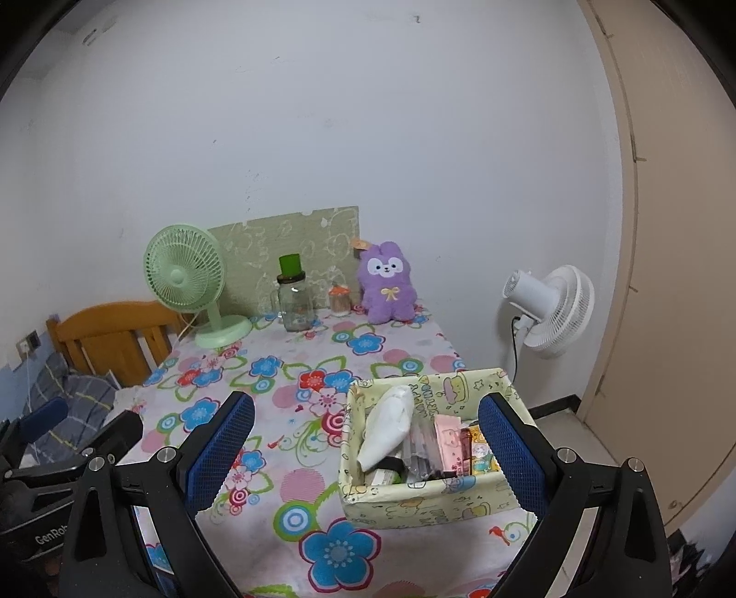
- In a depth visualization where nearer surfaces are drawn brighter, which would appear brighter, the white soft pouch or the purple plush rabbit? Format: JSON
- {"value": "the white soft pouch"}
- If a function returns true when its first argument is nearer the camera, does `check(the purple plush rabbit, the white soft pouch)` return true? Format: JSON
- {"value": "no"}
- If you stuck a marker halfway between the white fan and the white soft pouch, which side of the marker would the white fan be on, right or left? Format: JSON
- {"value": "right"}
